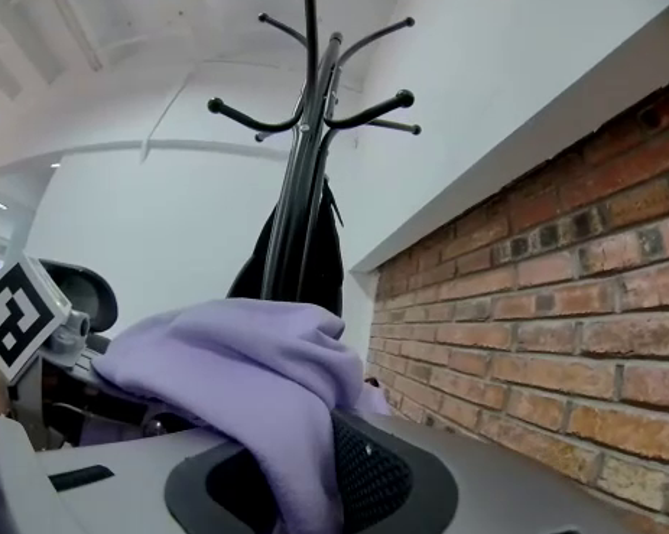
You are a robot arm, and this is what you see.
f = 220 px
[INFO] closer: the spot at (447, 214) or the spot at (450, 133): The spot at (450, 133).
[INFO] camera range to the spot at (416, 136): 23.0 inches.
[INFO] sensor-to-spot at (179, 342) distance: 3.5 inches.
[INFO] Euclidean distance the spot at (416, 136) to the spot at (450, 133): 7.0 inches.
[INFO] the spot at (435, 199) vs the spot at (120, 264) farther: The spot at (120, 264).
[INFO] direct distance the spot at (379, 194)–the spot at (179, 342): 33.0 inches.
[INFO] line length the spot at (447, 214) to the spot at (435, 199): 2.7 inches.
